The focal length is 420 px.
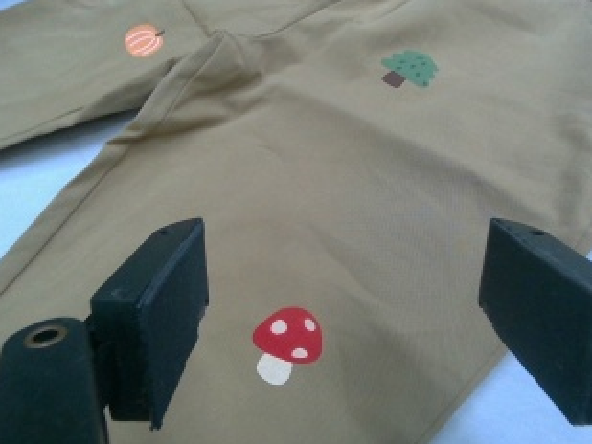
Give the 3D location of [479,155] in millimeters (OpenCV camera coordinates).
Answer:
(83, -30, 186)

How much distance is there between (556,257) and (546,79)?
0.178 m

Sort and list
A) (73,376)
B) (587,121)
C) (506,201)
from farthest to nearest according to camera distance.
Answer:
(587,121), (506,201), (73,376)

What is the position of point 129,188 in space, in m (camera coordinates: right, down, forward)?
(-0.076, -0.015, 0.192)

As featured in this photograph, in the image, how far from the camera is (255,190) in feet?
0.601

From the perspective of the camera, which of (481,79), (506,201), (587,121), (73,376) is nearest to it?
(73,376)

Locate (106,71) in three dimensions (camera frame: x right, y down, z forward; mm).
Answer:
(-112, -89, 248)

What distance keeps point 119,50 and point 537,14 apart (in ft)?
0.853

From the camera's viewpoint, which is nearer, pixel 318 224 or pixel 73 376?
pixel 73 376

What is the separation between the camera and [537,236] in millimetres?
87

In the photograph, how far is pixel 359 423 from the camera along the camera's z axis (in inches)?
5.02

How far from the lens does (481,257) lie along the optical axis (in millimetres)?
158

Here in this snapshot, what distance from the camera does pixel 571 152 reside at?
0.594 feet

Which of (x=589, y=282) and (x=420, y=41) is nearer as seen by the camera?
(x=589, y=282)

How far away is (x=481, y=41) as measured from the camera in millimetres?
238

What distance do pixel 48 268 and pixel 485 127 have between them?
0.203 metres

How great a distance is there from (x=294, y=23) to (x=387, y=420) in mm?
203

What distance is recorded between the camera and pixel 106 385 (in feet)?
0.222

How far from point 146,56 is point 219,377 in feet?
0.655

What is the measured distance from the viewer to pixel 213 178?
18.8 centimetres

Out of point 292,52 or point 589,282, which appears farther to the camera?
point 292,52

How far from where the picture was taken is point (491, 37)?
240 mm

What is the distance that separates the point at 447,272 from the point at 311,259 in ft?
0.169
